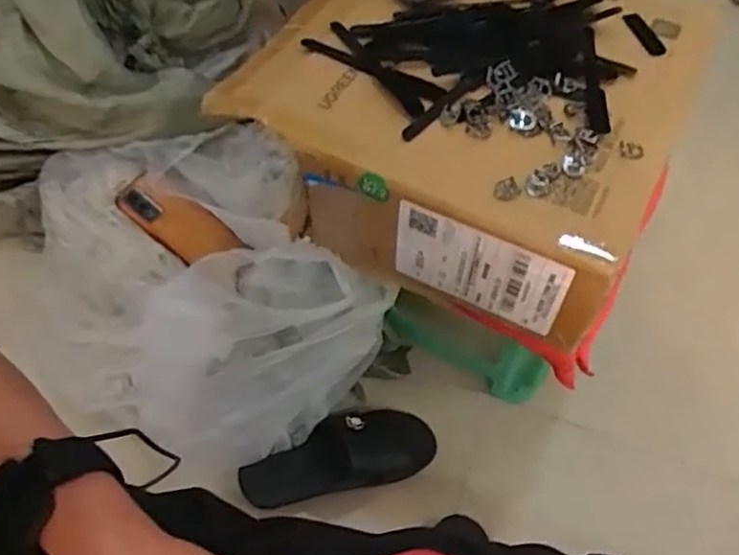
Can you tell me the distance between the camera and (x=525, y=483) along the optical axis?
78.7 cm

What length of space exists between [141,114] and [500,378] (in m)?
0.536

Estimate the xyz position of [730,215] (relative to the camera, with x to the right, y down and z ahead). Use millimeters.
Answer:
(437, -75, 795)

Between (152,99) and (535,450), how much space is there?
2.055 ft

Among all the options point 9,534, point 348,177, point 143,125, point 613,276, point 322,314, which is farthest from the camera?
point 143,125

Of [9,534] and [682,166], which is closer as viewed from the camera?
[9,534]

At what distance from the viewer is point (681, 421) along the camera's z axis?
0.788m

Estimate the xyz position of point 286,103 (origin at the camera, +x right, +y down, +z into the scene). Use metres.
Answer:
(-0.071, -0.149, 0.590)

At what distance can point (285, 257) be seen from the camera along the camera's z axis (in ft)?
2.588

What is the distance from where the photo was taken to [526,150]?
0.554m

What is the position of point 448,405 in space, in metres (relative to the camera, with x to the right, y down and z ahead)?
(0.098, 0.158, 0.815)

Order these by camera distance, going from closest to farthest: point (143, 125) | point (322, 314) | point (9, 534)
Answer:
point (9, 534) → point (322, 314) → point (143, 125)

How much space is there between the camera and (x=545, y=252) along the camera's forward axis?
0.513m

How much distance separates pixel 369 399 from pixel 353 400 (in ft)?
0.114

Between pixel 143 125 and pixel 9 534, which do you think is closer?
pixel 9 534

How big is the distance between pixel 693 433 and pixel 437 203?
1.586 feet

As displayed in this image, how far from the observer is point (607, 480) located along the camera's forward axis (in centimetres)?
77.6

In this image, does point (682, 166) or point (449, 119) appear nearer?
point (449, 119)

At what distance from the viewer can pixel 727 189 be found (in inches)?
31.20

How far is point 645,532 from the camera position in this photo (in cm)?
74.1

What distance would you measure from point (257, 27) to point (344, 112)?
401mm

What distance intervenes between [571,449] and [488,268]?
0.351 meters

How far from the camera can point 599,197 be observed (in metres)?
0.531
